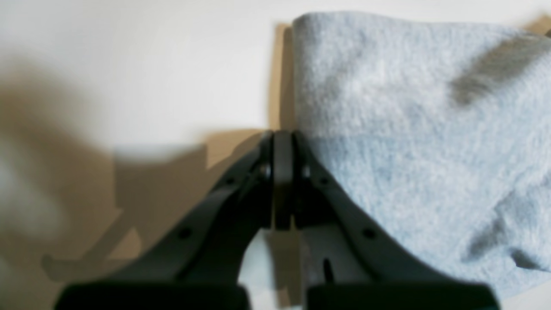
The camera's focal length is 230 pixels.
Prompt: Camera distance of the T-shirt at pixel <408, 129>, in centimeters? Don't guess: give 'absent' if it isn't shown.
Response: about 12.0 cm

